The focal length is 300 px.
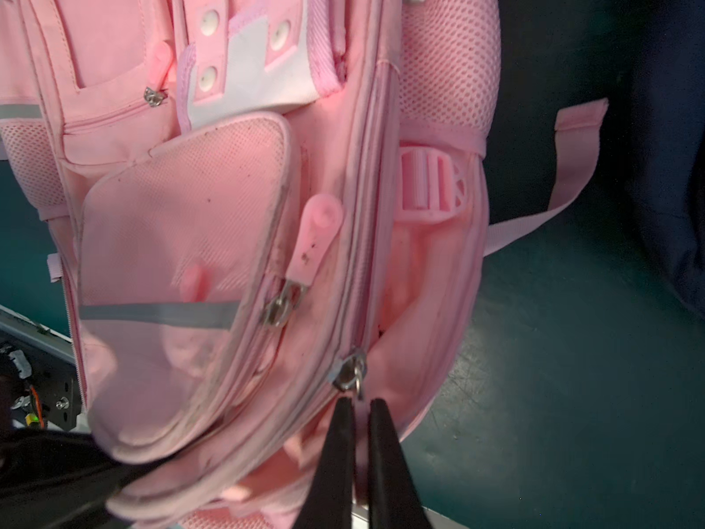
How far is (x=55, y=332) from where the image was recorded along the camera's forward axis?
1.130ft

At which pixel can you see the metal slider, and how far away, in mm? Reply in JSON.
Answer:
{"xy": [349, 373], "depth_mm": 94}

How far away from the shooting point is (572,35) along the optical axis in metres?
0.177

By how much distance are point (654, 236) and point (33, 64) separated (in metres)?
0.352

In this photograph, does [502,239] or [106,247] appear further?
[502,239]

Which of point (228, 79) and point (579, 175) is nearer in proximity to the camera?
point (228, 79)

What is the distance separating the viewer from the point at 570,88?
180mm

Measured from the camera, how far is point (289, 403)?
9.1 centimetres

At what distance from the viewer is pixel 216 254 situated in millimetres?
122

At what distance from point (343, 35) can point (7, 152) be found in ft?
0.728

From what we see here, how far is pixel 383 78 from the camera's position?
9.9 centimetres

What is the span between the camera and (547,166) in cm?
18.8

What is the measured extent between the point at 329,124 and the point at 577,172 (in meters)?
0.161

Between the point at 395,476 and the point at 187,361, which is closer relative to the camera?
the point at 395,476

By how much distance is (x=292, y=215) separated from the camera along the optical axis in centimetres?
10.4

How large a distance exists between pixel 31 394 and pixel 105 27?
1.390ft

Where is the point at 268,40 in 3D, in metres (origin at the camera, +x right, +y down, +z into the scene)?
(-0.034, -0.084, 0.117)

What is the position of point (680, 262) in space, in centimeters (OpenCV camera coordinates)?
(15.2, -0.1, 14.1)
